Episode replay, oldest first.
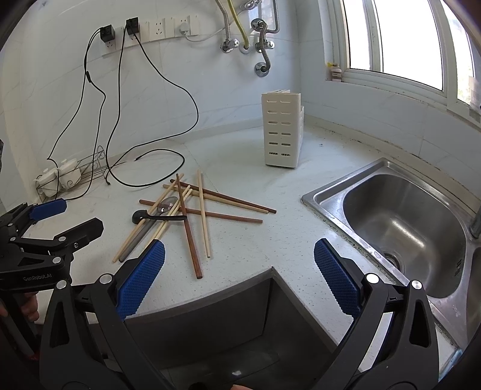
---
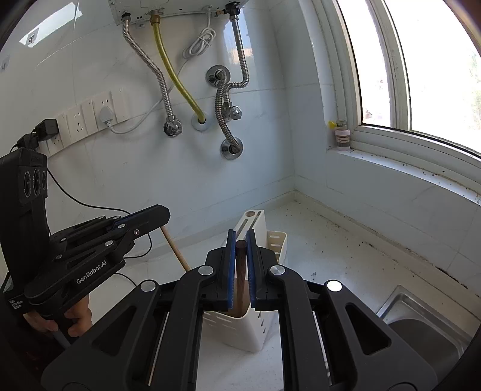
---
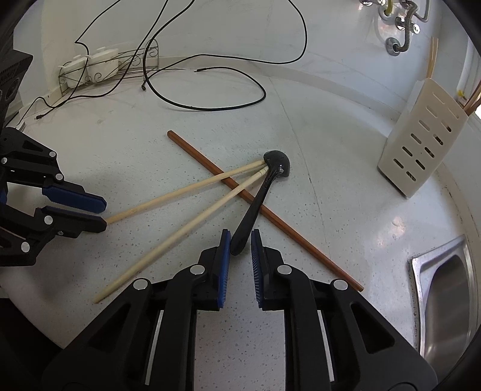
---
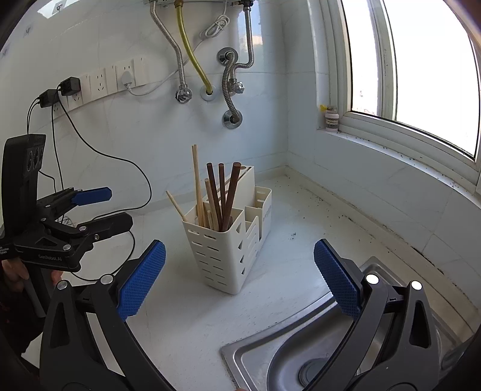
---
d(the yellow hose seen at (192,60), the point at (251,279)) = 0.545 metres.
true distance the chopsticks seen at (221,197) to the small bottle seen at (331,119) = 0.464 metres.
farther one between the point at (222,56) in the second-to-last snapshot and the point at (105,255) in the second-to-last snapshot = The point at (222,56) in the second-to-last snapshot.
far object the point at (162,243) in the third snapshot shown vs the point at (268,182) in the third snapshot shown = The point at (268,182) in the third snapshot shown.
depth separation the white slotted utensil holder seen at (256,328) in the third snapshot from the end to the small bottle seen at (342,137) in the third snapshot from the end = 0.235 metres.
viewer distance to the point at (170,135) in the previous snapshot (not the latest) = 0.194 metres.
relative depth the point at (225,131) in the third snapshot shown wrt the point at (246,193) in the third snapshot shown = 0.063 metres.
